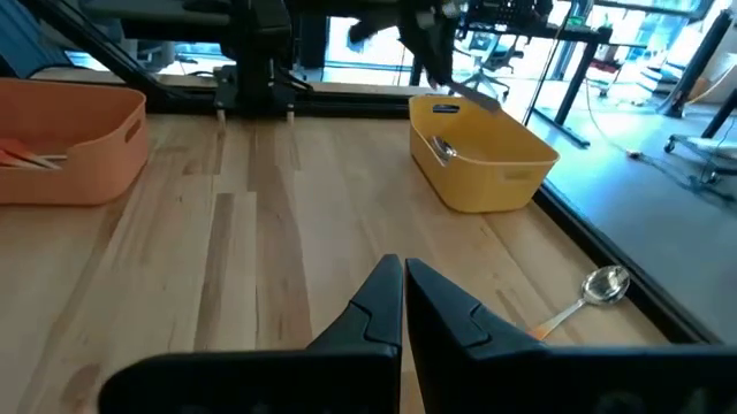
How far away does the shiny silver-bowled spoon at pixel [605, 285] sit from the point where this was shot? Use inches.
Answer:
14.6
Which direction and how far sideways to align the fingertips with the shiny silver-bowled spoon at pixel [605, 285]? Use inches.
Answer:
8.6 to the right
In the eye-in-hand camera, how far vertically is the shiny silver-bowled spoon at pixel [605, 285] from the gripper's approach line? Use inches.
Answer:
5.8 down
